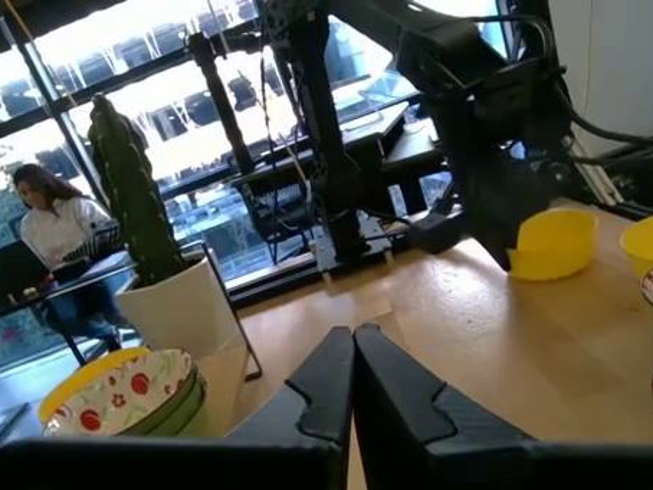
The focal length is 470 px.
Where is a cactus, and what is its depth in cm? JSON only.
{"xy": [118, 142], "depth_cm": 55.3}
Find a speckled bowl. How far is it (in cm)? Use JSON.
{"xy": [105, 415], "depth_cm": 39.3}
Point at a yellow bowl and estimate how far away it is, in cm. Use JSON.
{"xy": [555, 249], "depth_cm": 51.5}
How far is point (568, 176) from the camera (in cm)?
73.0
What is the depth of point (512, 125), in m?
0.45
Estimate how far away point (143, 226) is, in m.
0.59
